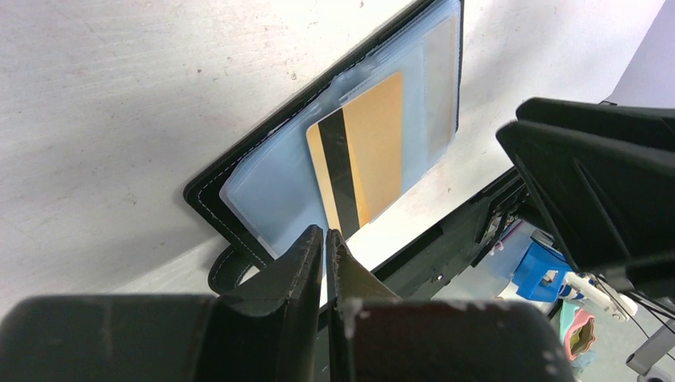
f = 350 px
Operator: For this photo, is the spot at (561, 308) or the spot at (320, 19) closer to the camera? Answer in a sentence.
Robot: Of the two, the spot at (561, 308) and the spot at (320, 19), the one nearest the camera is the spot at (320, 19).
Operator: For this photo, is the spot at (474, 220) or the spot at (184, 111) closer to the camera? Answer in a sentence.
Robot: Of the two, the spot at (474, 220) and the spot at (184, 111), the one nearest the camera is the spot at (184, 111).
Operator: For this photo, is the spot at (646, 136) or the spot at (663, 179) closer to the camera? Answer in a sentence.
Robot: Of the two, the spot at (646, 136) and the spot at (663, 179), the one nearest the camera is the spot at (663, 179).
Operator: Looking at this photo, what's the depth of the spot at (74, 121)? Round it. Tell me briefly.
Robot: The spot at (74, 121) sits 0.09 m from the camera.
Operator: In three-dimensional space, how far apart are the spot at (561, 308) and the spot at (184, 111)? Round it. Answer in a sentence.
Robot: The actual distance between the spot at (561, 308) and the spot at (184, 111) is close to 3.02 m.
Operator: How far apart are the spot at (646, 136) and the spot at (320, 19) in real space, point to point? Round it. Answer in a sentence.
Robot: The vector from the spot at (646, 136) to the spot at (320, 19) has a length of 0.17 m.
